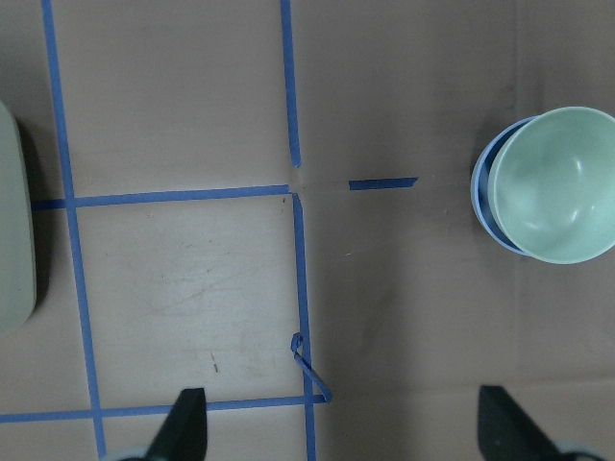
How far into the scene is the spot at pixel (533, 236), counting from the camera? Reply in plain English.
It's about 45.7 cm away.
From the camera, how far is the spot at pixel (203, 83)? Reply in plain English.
The depth is 45.9 cm.
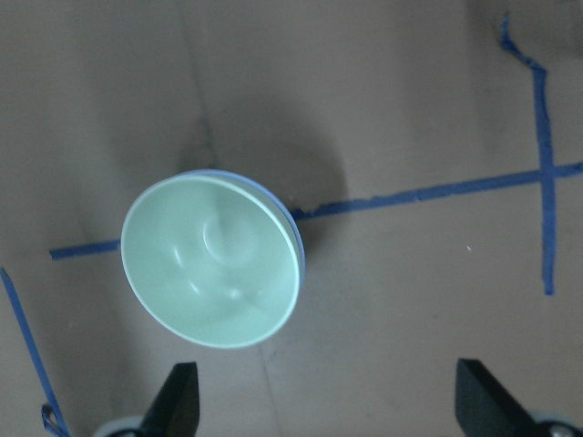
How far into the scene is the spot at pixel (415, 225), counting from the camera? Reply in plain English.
It's about 34.0 cm away.
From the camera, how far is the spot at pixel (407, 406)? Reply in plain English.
The depth is 38.4 cm.
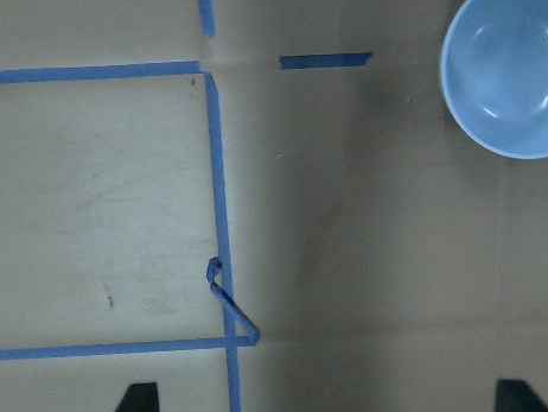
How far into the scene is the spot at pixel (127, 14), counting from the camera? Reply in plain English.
It's about 42.7 cm away.
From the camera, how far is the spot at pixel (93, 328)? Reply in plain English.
The depth is 49.2 cm.
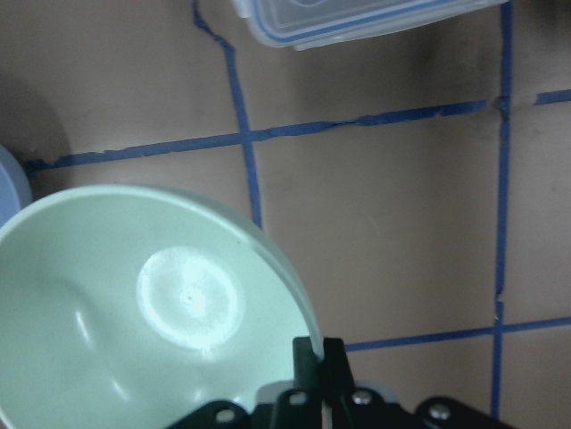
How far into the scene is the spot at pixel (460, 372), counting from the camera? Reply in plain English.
It's about 46.3 cm away.
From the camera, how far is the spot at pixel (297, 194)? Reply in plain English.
The depth is 39.5 cm.
